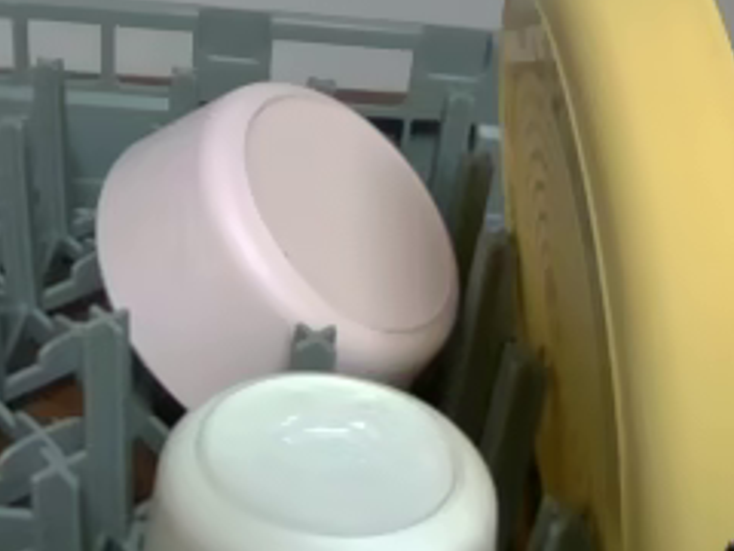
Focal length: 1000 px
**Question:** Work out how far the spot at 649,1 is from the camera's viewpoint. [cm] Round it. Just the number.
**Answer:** 18

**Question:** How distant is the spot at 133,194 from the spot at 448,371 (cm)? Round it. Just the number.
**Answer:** 12

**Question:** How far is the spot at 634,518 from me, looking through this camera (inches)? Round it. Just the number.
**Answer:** 7

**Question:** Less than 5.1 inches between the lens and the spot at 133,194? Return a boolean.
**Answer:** false

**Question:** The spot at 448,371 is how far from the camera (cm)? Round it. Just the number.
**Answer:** 33

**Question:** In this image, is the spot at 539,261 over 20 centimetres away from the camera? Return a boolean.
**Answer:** true

